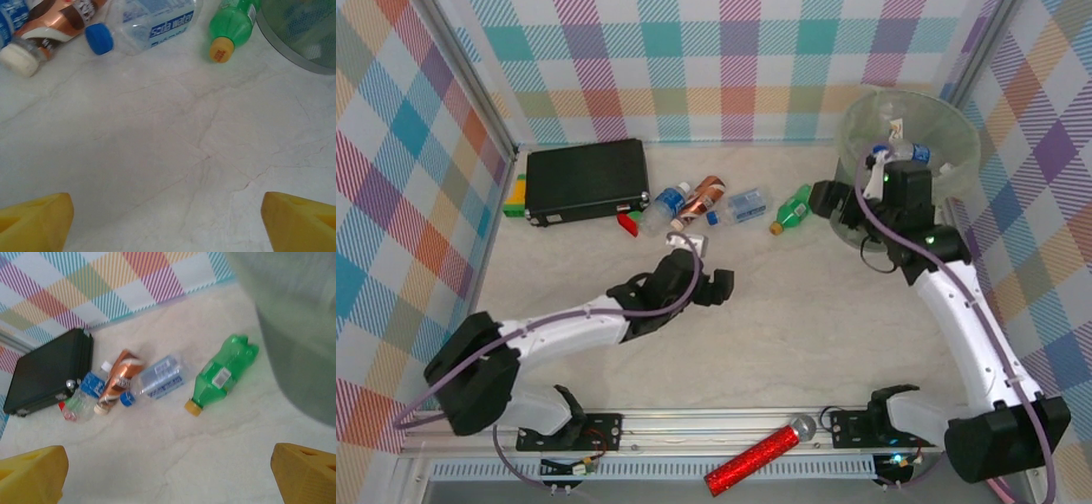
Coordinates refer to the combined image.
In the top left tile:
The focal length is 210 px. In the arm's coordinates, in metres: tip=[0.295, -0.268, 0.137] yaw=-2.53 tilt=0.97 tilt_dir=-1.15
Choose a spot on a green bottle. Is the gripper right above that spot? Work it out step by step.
Green bottle: pixel (231, 23)
Going straight down, the gripper lands at: (133, 221)
Offset right in the picture ≈ 0.104 m
Offset up in the picture ≈ 0.234 m
Picture right, in the arm's axes = (cos(yaw), sin(yaw)) = (cos(-2.53), sin(-2.53)) = (-0.819, -0.574)
Picture up, in the arm's axes = (-sin(yaw), cos(yaw)) = (0.574, -0.819)
Move = offset right · picture right + offset up · picture up = 0.104 · (-0.819, -0.574) + 0.234 · (0.574, -0.819) = (0.049, -0.251) m
New position = tip + move = (0.295, -0.268) + (0.049, -0.251) = (0.344, -0.519) m
Length of the move = √(0.049² + (-0.251)²) = 0.256 m
Lined up (within 0.02 m)? 0.256 ≥ 0.02, so no
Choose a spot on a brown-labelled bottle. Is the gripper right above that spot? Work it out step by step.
Brown-labelled bottle: pixel (57, 18)
Going straight down, the gripper lands at: (133, 221)
Offset right in the picture ≈ -0.100 m
Offset up in the picture ≈ 0.191 m
Picture right, in the arm's axes = (cos(yaw), sin(yaw)) = (cos(-2.53), sin(-2.53)) = (-0.819, -0.574)
Picture up, in the arm's axes = (-sin(yaw), cos(yaw)) = (0.574, -0.819)
Move = offset right · picture right + offset up · picture up = -0.100 · (-0.819, -0.574) + 0.191 · (0.574, -0.819) = (0.192, -0.099) m
New position = tip + move = (0.295, -0.268) + (0.192, -0.099) = (0.487, -0.367) m
Length of the move = √(0.192² + (-0.099)²) = 0.216 m
Lined up (within 0.02 m)? 0.216 ≥ 0.02, so no
